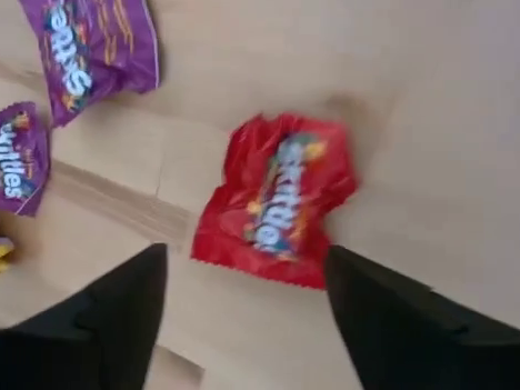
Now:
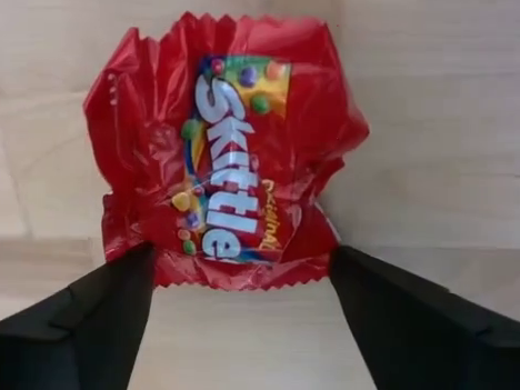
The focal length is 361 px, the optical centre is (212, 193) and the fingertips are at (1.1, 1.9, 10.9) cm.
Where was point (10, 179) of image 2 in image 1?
[161, 160]
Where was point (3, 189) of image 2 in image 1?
[155, 165]
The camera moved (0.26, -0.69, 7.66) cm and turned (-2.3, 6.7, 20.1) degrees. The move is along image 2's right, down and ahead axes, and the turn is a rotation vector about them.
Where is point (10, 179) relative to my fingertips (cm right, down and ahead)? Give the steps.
In image 1: (161, 160)
Lens distortion: small
With the camera's turn undone = (161, 160) rotated by (2.3, -6.7, -20.1) degrees = (106, 172)
Shift in x = 106 - 10 = 96 px
Pixels from centre = 106 - 212 = -106 px
Depth = (focal length × move right - pixels from centre × move ahead) / shift = (361 × 0.26 - (-106) × 7.66) / 96 = (93.86 - (-811.96)) / 96 = 905.82 / 96 = 9.4 cm
Right of the camera = (x - centre x) × depth / focal length = (10 - 212) × 9.4 / 361 = -5.3 cm
Down from the camera = (y - centre y) × depth / focal length = (179 - 193) × 9.4 / 361 = -0.4 cm
Offset = (right, down, depth) - fingertips = (-5.3, -0.4, 9.4) - (1.1, 1.9, 10.9) = (-6.4, -2.3, -1.5) cm
Between the fingers? no
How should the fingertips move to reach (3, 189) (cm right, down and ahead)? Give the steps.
In image 1: (155, 165)
Lens distortion: small
With the camera's turn undone = (155, 165) rotated by (2.3, -6.7, -20.1) degrees = (102, 179)
Shift in x = 102 - 3 = 99 px
Pixels from centre = 102 - 212 = -110 px
Depth = (focal length × move right - pixels from centre × move ahead) / shift = (361 × 0.26 - (-110) × 7.66) / 99 = (93.86 - (-842.6)) / 99 = 936.46 / 99 = 9.5 cm
Right of the camera = (x - centre x) × depth / focal length = (3 - 212) × 9.5 / 361 = -5.5 cm
Down from the camera = (y - centre y) × depth / focal length = (189 - 193) × 9.5 / 361 = -0.1 cm
Offset = (right, down, depth) - fingertips = (-5.5, -0.1, 9.5) - (1.1, 1.9, 10.9) = (-6.6, -2.0, -1.4) cm
Between the fingers? no
